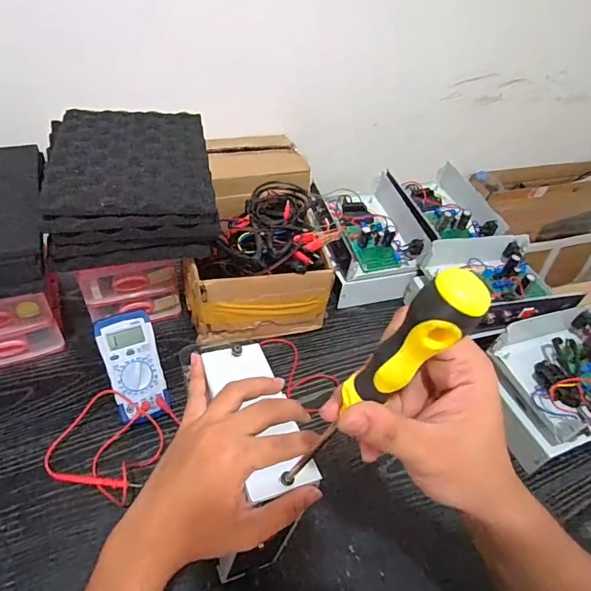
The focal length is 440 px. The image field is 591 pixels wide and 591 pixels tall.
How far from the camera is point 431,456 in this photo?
23.9 cm

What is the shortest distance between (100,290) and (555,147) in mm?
1832

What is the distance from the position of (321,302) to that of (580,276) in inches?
75.81

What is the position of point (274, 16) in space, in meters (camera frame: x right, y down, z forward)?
(-0.058, -0.791, 1.237)

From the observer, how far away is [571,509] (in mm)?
559

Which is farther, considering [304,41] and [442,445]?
[304,41]

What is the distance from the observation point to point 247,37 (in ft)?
4.170

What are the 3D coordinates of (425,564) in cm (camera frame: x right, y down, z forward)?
(14.7, 30.3, 49.2)

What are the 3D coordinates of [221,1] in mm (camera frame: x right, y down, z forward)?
(-205, -816, 1211)

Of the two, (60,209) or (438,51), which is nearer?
(60,209)

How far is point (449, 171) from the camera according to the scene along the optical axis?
0.882 m

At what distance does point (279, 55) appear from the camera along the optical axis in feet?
4.207

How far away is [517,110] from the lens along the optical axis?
1.697 meters

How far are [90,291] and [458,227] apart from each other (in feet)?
2.090

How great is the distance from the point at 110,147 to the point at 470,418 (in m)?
0.564

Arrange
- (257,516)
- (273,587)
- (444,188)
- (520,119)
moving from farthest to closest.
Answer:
(520,119)
(444,188)
(273,587)
(257,516)

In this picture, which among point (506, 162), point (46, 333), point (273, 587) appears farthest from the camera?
point (506, 162)

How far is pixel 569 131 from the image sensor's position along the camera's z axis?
166.3 cm

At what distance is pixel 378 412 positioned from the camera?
231mm

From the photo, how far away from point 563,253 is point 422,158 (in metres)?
1.060

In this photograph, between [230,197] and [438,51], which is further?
[438,51]

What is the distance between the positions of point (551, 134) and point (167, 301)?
5.634 ft

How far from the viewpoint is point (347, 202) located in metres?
0.821
